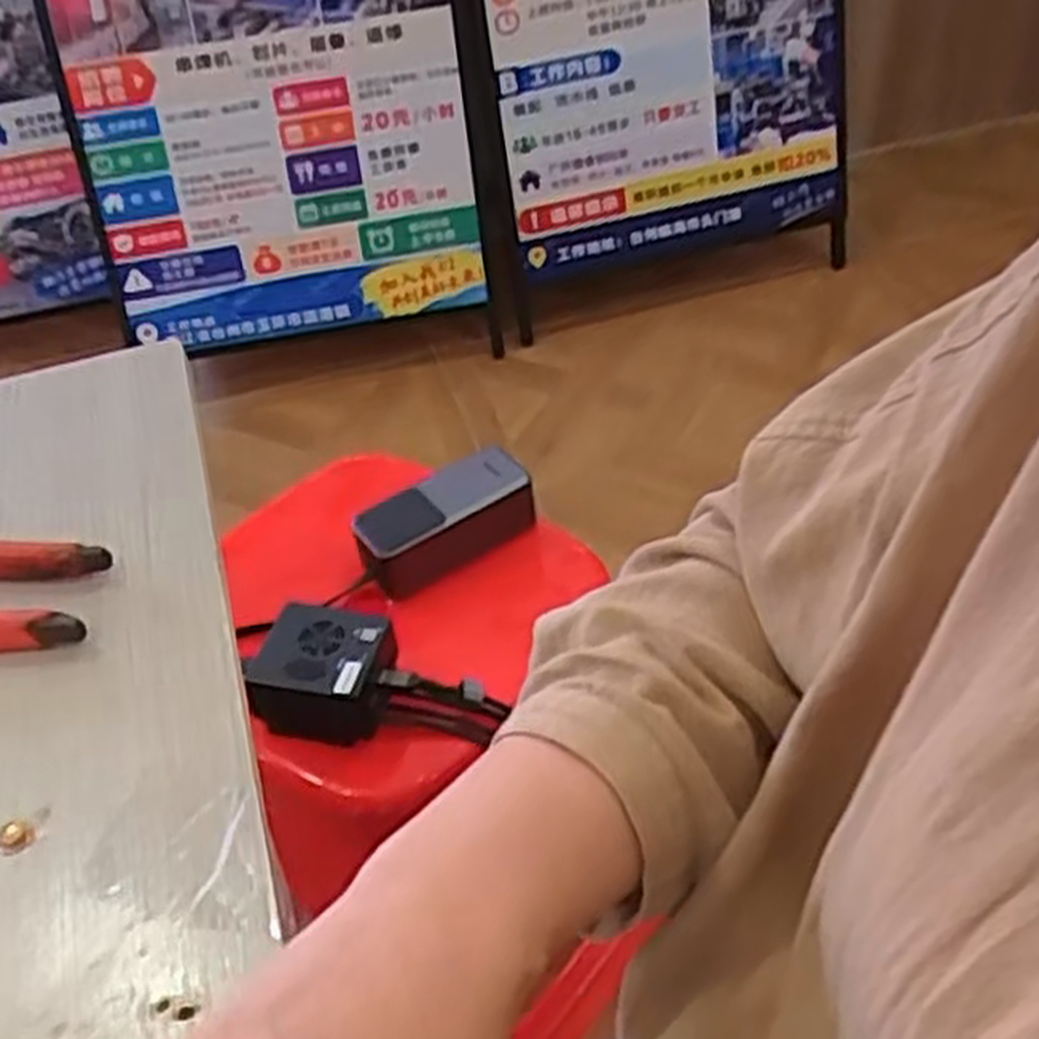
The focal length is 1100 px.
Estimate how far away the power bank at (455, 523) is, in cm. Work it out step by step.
Opposite edges: (363, 566), (528, 474)
Real size ≈ 13.3 cm
Size in pixels = √((528 - 363)² + (566 - 474)²) = 189 px
Distance from the camera = focal length · real size / size in pixels = 1100 · 13.3 / 189 = 77.4 cm
